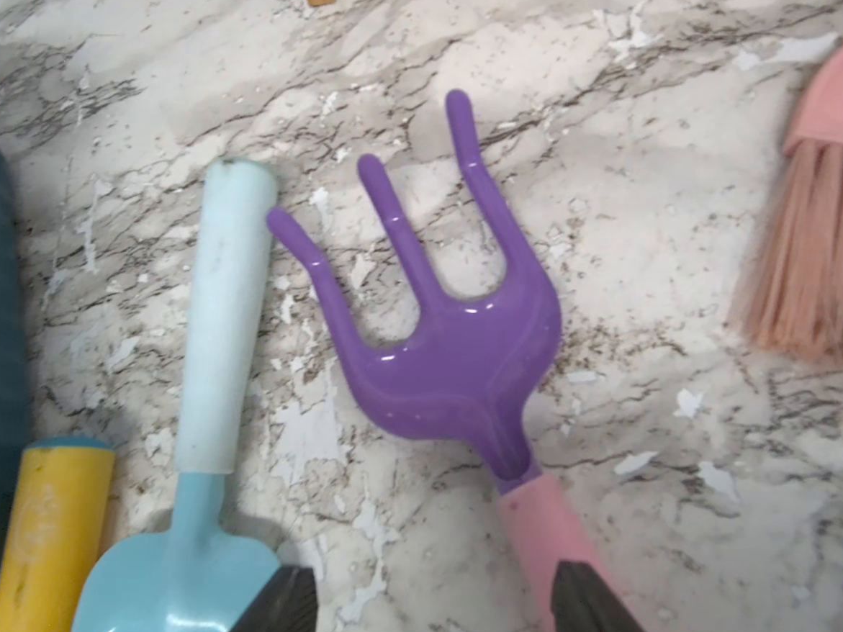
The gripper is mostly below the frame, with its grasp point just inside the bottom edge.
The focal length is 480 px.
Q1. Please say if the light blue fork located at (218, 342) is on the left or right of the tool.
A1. left

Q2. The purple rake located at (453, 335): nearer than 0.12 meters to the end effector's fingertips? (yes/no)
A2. Yes.

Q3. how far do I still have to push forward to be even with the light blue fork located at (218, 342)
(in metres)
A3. 0.075

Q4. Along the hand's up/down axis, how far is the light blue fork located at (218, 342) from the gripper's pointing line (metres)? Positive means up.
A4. 0.012

